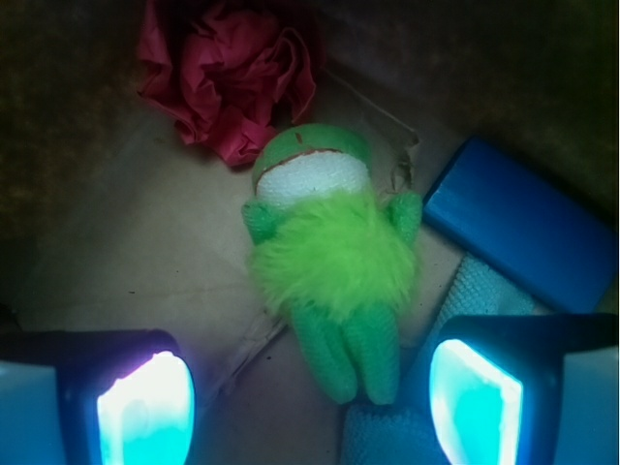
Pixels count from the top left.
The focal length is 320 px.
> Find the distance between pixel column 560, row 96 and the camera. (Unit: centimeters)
The camera is 8.0 centimeters from pixel column 560, row 96.
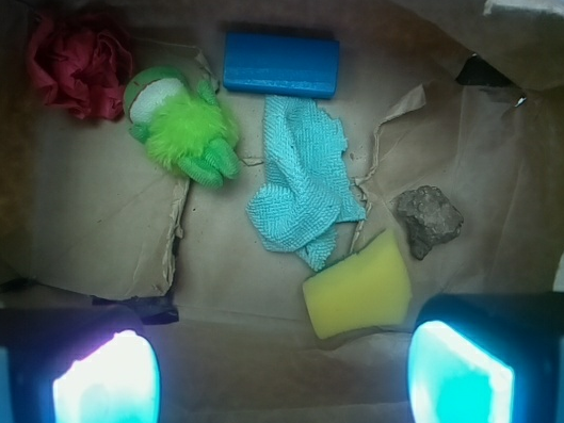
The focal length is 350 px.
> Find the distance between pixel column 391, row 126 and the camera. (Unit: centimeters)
The camera is 20.2 centimeters from pixel column 391, row 126.
